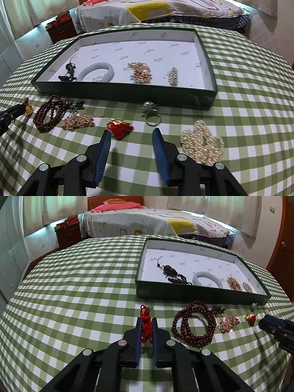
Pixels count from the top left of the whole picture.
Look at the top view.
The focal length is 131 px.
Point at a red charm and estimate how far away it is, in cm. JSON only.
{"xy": [120, 127], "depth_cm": 14.0}
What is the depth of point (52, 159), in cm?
13.5
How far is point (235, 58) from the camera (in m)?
0.206
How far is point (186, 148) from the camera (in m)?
0.118
